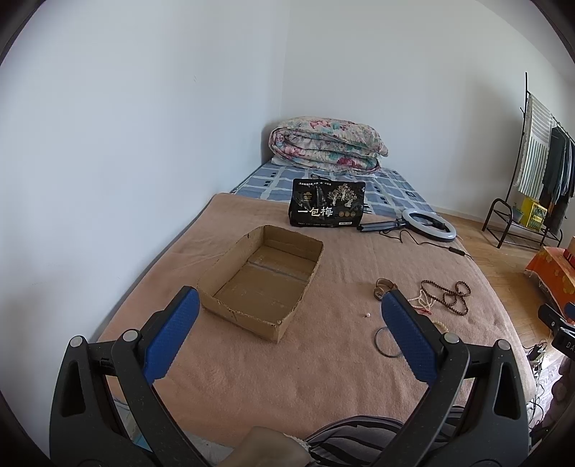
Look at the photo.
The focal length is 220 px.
What's the distance from my viewpoint to the spot at pixel (162, 58) in inches? Number only.
=> 13.1
Report the depth value at the empty cardboard box. Use inches. Number only.
=> 17.8
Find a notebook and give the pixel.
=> Notebook not visible.
